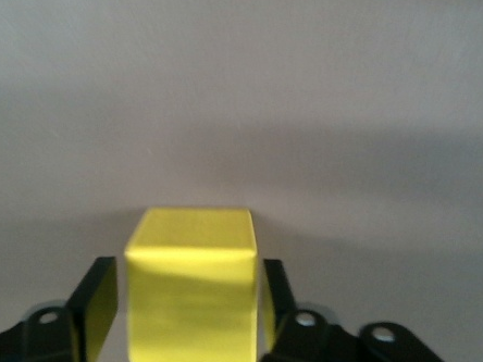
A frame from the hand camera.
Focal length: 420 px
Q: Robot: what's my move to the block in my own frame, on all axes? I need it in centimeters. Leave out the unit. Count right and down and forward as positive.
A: (+0.2, +0.2, -1.1)
